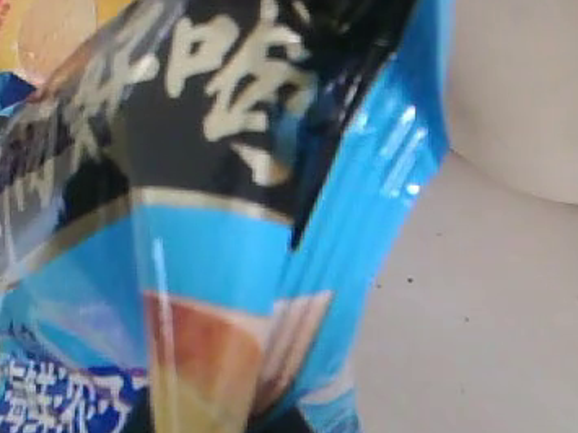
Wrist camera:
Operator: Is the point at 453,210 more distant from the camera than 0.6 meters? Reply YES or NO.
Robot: NO.
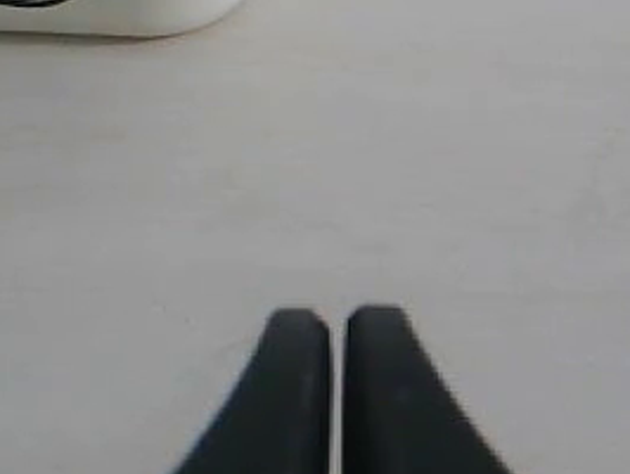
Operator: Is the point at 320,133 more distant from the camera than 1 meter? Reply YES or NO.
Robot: NO.
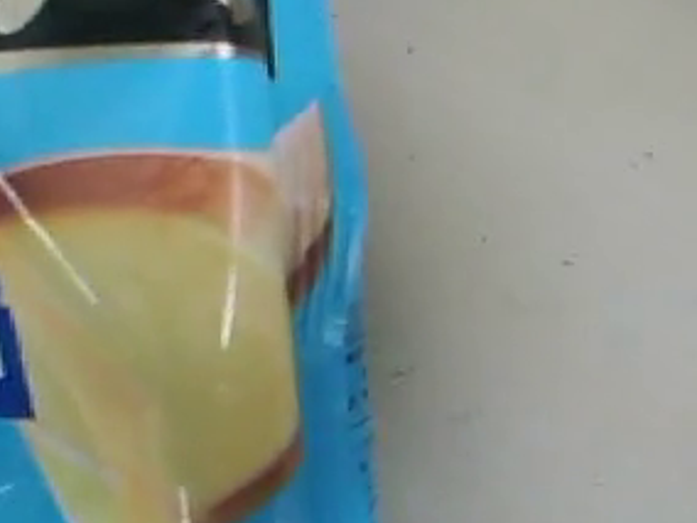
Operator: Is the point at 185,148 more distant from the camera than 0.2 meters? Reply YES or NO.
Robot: NO.
